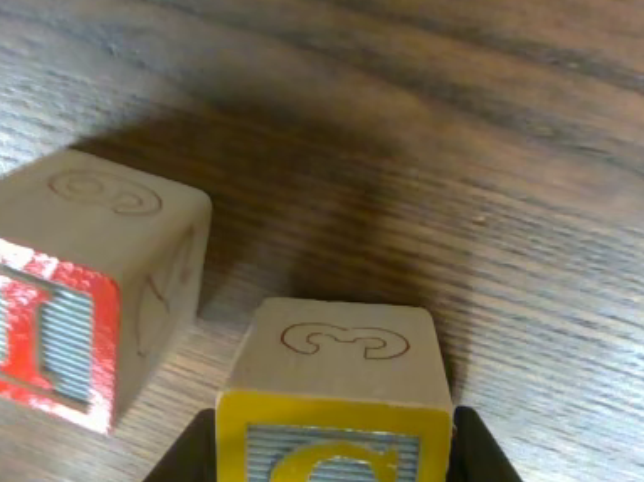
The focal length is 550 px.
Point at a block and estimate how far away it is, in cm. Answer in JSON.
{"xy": [66, 249], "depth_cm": 7.2}
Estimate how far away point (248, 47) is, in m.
0.081
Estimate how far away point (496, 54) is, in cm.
7.4
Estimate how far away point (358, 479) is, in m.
0.073
